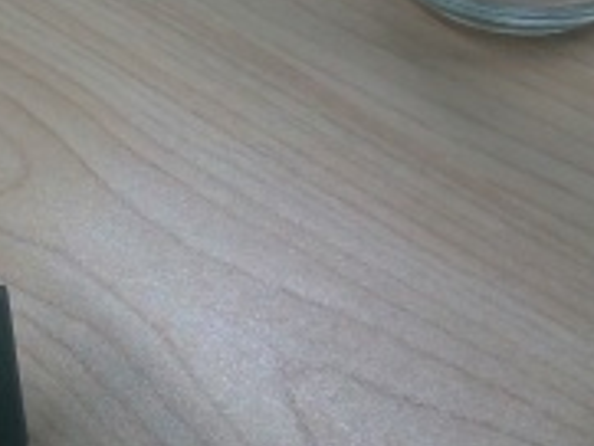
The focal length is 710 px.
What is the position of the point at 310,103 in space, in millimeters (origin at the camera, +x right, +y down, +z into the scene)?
(2, -18, 113)

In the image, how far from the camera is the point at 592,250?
10.0cm

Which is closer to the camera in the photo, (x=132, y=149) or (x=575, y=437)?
(x=575, y=437)

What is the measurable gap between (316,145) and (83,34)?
0.04 meters

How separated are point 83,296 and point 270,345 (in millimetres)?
27

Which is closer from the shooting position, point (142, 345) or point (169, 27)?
point (142, 345)

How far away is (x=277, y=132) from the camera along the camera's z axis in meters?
0.11

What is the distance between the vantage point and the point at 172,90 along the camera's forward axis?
0.12 m

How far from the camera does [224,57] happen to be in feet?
0.39

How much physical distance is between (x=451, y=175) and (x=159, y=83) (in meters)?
0.05

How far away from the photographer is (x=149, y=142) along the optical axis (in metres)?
0.11

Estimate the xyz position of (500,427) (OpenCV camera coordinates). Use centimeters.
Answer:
(2.6, 2.6, 8.9)

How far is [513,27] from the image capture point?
0.11 meters

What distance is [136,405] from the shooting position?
9.1 centimetres

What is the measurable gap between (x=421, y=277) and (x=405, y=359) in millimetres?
12

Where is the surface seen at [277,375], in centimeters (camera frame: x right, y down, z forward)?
(-0.3, 2.0, 9.3)

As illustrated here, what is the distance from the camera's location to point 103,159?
0.11m

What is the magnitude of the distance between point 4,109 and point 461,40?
74 millimetres

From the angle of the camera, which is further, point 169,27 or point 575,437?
point 169,27

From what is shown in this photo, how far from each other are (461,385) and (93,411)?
4.8 cm

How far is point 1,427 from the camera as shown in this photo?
2.94 inches
